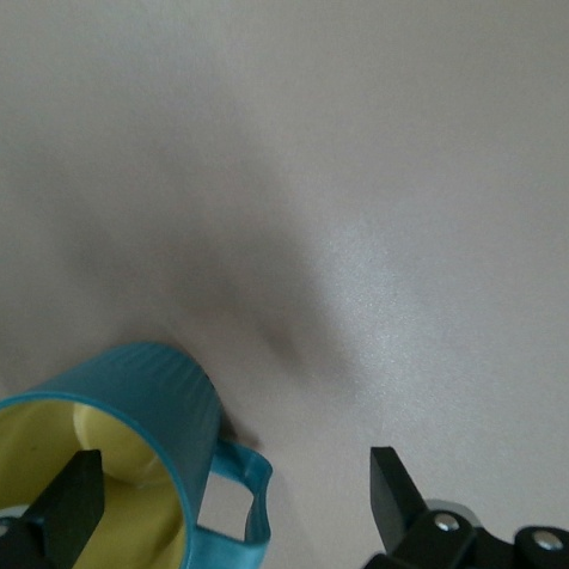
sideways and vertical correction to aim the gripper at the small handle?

Left: 0.7cm; down: 3.5cm.

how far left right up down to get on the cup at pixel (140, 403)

Left: 3.3cm; up: 2.0cm.

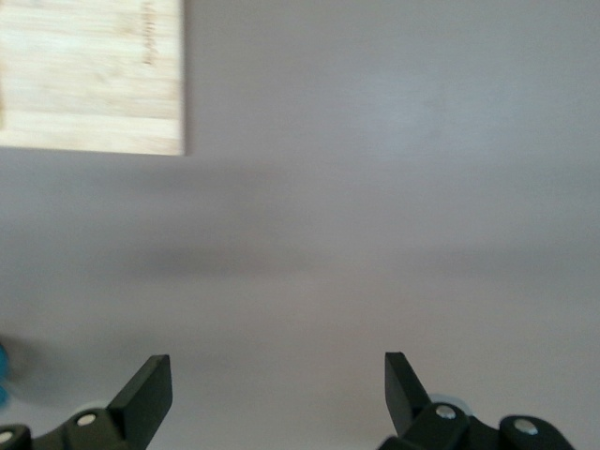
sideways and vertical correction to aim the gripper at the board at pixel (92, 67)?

Left: 19.4cm; up: 19.3cm.

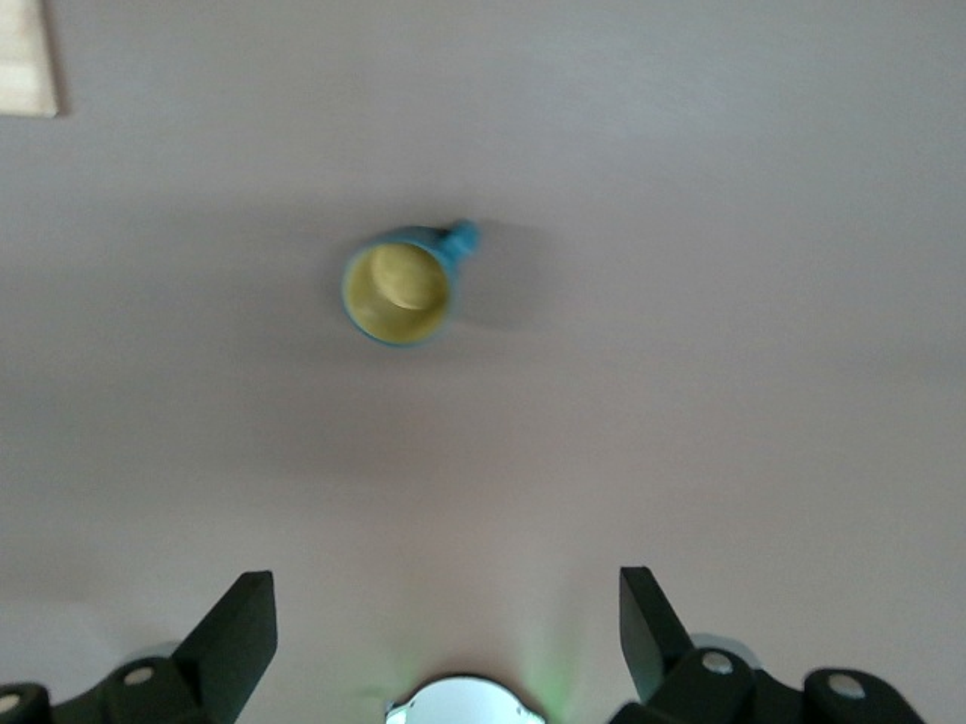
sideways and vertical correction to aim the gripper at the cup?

Left: 6.1cm; up: 9.4cm.

